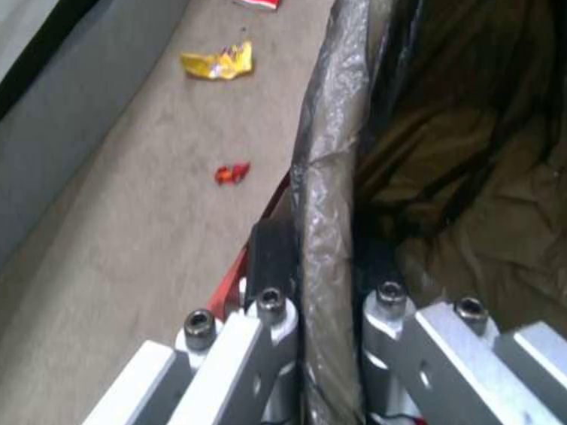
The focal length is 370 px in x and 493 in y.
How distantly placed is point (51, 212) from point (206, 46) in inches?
19.81

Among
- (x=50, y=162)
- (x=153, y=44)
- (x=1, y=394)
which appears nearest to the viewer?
(x=1, y=394)

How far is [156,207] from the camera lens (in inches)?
29.49

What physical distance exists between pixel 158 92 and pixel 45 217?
343 mm

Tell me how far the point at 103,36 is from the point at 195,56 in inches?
8.68

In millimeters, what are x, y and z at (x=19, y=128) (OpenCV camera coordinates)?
(-502, -120, 688)

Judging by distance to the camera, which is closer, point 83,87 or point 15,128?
point 15,128

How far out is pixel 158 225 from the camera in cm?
72.5

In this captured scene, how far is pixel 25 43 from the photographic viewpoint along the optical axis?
632 millimetres

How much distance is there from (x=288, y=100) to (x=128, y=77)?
0.409 meters

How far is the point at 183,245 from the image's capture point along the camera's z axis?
0.692m

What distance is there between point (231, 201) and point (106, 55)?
0.415m

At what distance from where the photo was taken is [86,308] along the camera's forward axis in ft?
2.141

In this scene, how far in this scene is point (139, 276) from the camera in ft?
2.203

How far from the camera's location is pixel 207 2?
1.134 meters

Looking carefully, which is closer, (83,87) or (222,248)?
(222,248)

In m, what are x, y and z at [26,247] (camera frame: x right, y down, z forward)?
(-0.519, 0.053, 0.738)

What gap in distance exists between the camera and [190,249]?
27.01 inches

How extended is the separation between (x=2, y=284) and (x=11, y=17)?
1.222ft

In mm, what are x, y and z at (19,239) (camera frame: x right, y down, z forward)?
(-532, 41, 736)

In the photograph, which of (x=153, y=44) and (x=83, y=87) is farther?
(x=153, y=44)

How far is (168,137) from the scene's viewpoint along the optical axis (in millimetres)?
852

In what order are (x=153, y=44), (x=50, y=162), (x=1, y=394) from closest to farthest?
(x=1, y=394) < (x=50, y=162) < (x=153, y=44)
